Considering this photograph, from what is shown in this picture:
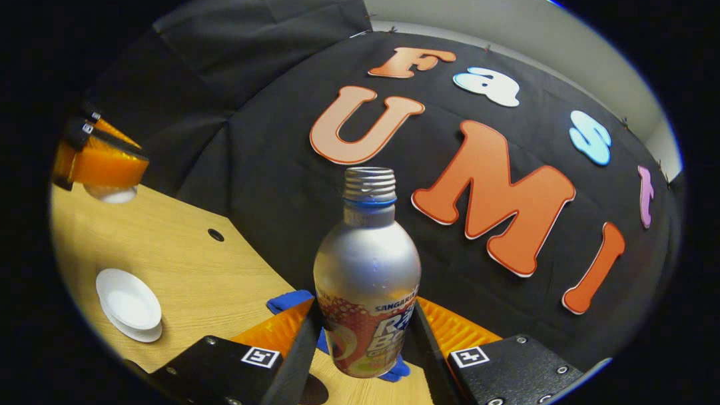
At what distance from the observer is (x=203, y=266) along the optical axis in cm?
35.7

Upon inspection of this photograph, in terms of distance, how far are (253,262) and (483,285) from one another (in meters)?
0.605

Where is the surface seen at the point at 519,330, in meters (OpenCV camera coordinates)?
(0.387, 0.350, 0.315)

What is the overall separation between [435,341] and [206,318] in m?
0.358

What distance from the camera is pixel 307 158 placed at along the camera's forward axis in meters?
0.626

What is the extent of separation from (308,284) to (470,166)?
1.786 feet

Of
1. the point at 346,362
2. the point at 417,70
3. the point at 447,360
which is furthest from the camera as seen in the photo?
the point at 417,70

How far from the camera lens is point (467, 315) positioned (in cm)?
38.7

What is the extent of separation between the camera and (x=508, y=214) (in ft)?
1.324

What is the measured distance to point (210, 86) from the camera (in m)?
0.598

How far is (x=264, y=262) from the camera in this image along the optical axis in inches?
23.18

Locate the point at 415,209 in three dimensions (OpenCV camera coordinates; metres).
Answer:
(0.130, 0.018, 0.486)

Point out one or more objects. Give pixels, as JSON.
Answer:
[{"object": "open white teacup", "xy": [129, 304]}, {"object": "lid", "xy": [110, 194]}, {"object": "coaster", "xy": [314, 390]}, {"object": "silver water bottle", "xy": [367, 263]}]

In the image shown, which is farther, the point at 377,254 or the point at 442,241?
the point at 442,241

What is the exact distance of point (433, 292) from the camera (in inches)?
16.90

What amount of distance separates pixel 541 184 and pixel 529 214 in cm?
10.2

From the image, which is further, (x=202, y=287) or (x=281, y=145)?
(x=281, y=145)

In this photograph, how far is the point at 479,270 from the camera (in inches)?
15.87
